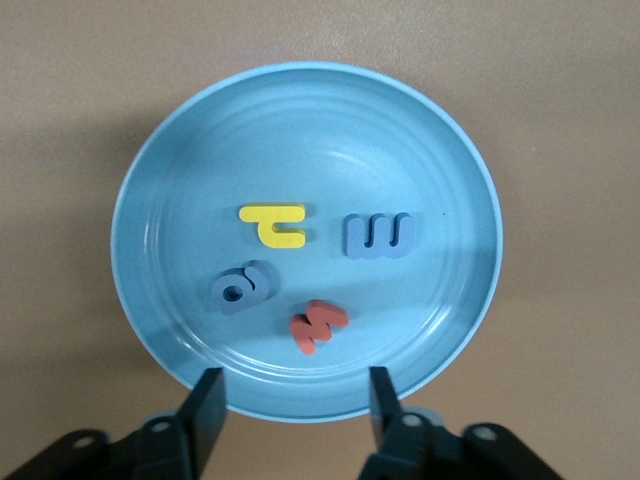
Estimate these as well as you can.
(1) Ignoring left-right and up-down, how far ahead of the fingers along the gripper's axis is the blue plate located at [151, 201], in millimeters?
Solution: Approx. 35 mm.
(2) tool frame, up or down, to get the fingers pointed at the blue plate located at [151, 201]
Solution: Up.
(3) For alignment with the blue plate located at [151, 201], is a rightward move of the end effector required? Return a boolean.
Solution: False
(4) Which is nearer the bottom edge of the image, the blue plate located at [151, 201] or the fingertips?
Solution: The fingertips.
